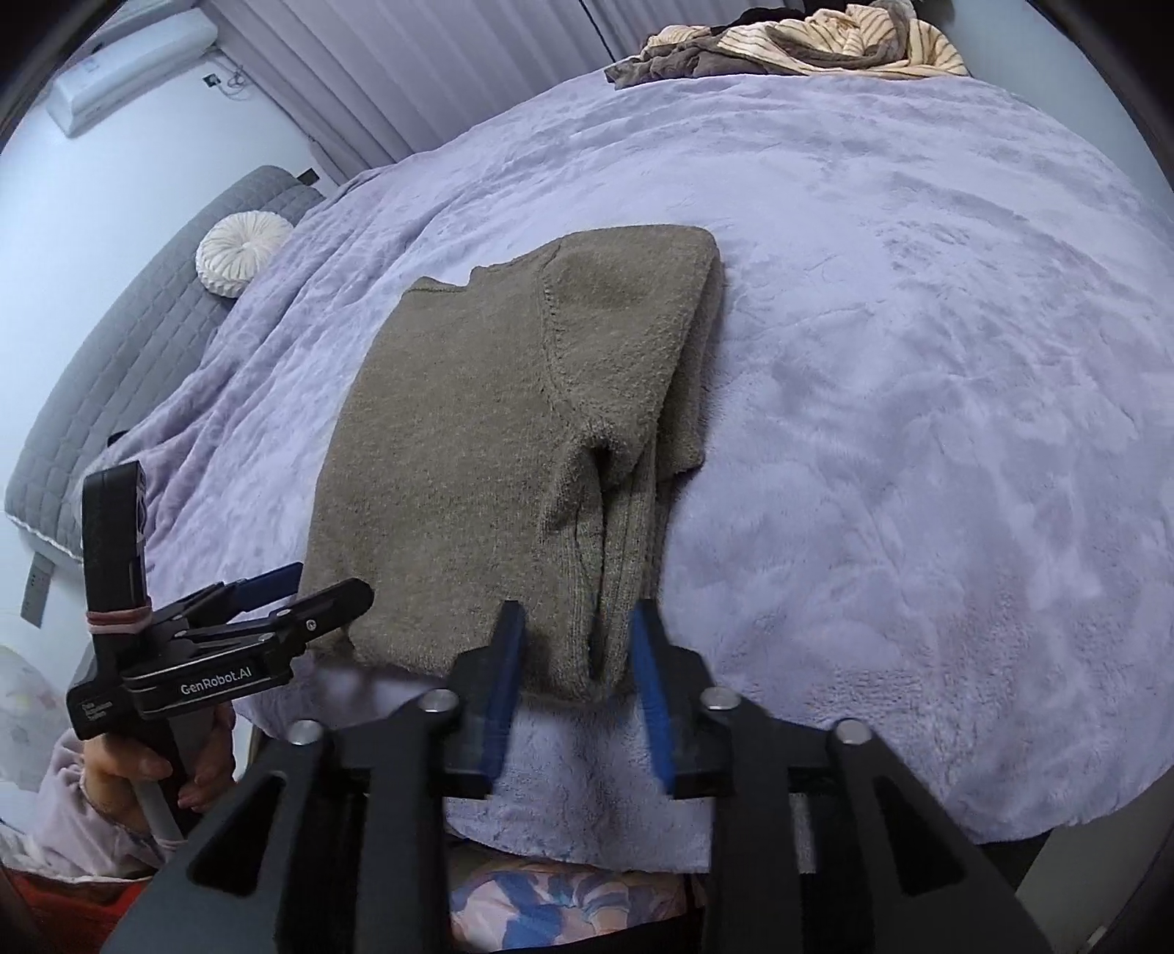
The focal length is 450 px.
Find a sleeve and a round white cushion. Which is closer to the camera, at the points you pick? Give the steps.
Sleeve: at (624, 346), depth ≈ 16.9 cm
Round white cushion: at (241, 257), depth ≈ 95.8 cm
Comparison: 16.9 < 95.8
Closer: sleeve
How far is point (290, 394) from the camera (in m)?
0.507
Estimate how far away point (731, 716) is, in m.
0.071
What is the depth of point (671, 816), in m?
0.118
